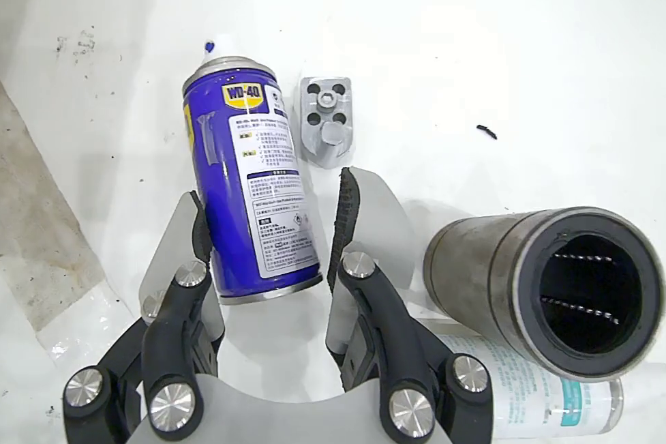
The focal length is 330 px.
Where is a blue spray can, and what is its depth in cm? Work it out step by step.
Position in the image: (249, 180)
Endpoints: (198, 187), (297, 167)
Apparent span = sqrt((297 - 198)^2 + (187 - 167)^2) = 101 px
Real span ≈ 3.5 cm
Depth = focal length * real span / apparent span = 330 * 3.5 / 101 = 11.4 cm
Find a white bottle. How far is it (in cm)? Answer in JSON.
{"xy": [533, 402], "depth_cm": 11.6}
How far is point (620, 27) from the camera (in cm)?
17.7
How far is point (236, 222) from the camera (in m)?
0.097
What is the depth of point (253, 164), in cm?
11.8
